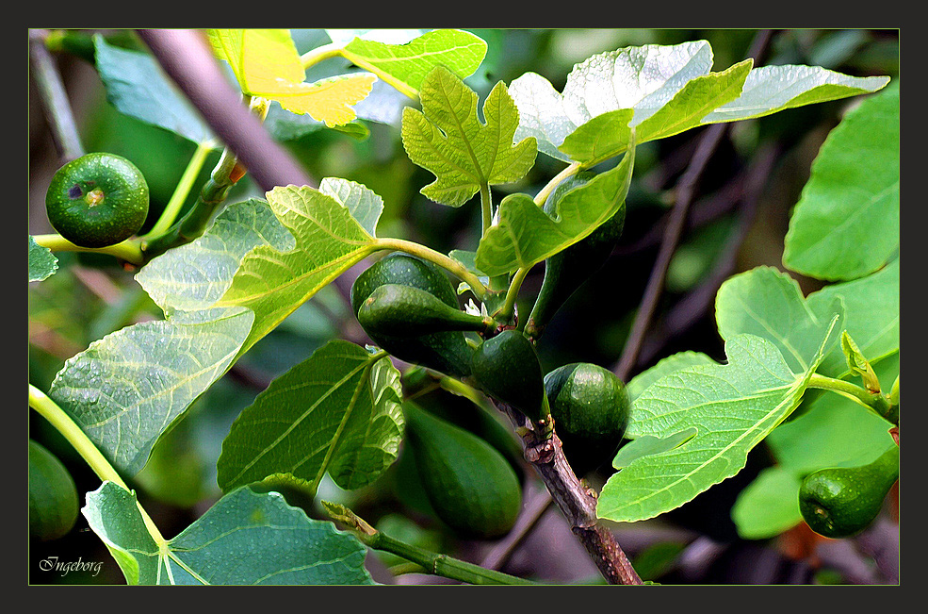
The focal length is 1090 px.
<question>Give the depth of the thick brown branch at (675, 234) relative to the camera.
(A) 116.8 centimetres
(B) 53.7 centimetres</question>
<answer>(B) 53.7 centimetres</answer>
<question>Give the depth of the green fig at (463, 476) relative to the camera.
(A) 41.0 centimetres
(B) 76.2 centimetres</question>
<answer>(A) 41.0 centimetres</answer>
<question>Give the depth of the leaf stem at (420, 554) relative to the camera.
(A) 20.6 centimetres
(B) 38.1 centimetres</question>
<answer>(B) 38.1 centimetres</answer>
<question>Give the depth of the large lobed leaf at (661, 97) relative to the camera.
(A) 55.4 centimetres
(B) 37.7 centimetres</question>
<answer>(B) 37.7 centimetres</answer>
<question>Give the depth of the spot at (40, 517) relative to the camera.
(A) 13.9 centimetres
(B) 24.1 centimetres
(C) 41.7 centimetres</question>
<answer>(C) 41.7 centimetres</answer>
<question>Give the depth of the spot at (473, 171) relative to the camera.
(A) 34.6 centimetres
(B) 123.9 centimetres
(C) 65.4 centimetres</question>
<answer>(A) 34.6 centimetres</answer>
